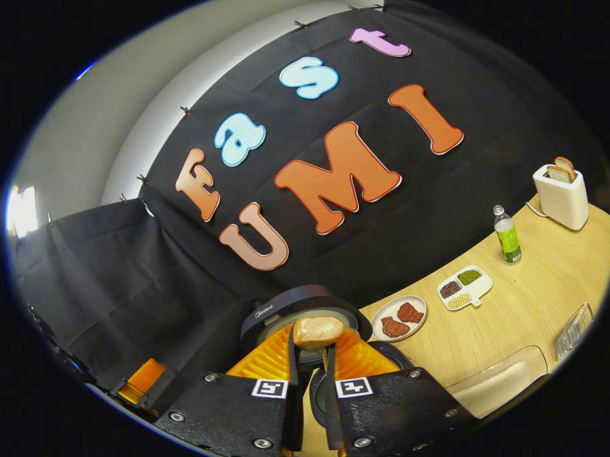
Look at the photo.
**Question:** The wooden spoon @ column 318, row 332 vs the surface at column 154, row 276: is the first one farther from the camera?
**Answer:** no

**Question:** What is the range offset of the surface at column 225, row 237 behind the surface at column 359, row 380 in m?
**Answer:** 0.90 metres

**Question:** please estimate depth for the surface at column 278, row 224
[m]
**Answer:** 0.83 metres

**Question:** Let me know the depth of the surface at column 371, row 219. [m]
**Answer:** 0.71 metres

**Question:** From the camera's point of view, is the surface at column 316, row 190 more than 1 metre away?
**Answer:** no

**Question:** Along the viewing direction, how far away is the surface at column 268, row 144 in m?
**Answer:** 0.72 metres

